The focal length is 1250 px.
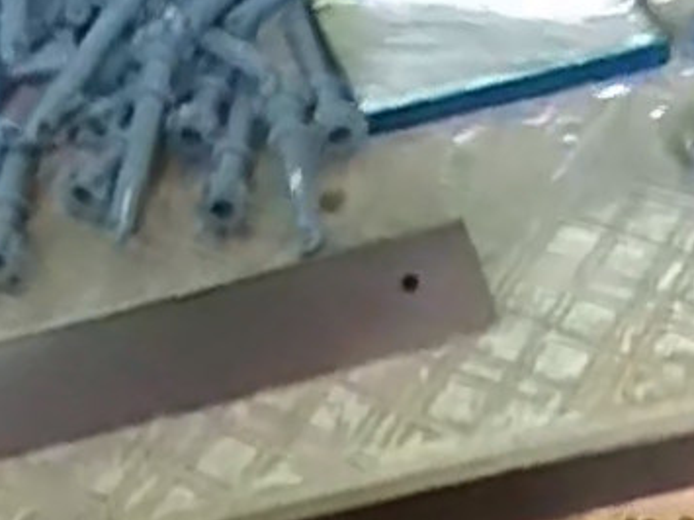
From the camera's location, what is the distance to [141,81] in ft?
1.552

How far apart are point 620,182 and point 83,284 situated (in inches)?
7.51

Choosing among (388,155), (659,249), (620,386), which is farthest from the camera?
(388,155)

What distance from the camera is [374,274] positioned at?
0.398m

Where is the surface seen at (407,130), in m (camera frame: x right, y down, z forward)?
(0.023, -0.048, 0.469)

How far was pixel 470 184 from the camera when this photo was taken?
451mm

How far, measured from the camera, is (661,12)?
502 mm

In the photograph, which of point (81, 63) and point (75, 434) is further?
point (81, 63)

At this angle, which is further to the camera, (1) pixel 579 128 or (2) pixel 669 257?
(1) pixel 579 128

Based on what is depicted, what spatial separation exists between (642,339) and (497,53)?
150 mm

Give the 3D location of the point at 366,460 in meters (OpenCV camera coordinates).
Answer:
(0.006, 0.059, 0.368)

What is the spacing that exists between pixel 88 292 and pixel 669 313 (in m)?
0.193

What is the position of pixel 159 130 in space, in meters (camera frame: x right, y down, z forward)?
(-0.067, -0.046, 0.459)

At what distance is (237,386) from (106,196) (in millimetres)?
92

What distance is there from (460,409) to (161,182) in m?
0.153

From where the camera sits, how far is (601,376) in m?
0.381

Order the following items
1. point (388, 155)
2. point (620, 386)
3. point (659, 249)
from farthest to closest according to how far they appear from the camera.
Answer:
point (388, 155) > point (659, 249) > point (620, 386)

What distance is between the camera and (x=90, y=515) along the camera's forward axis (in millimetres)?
362

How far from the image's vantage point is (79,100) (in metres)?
0.466

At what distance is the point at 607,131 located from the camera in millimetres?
464

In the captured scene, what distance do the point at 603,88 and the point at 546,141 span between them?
0.037 m

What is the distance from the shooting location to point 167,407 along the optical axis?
0.389m
